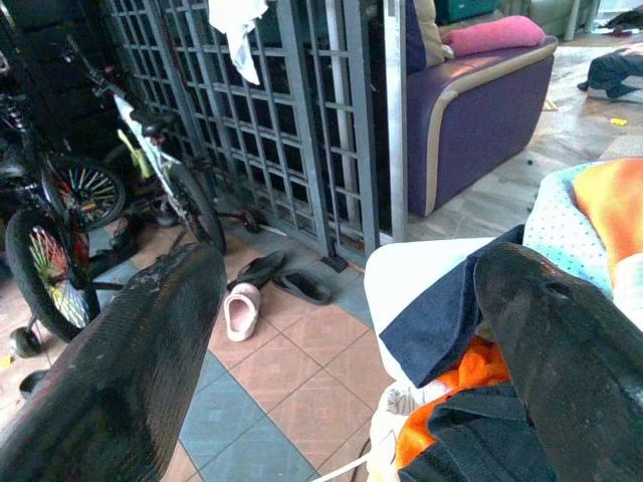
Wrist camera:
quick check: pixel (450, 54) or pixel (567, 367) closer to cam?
pixel (567, 367)
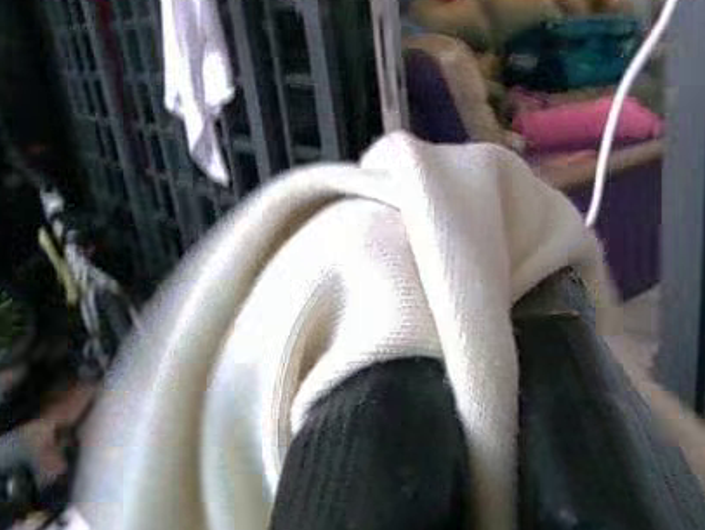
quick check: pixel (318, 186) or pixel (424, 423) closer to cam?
pixel (424, 423)
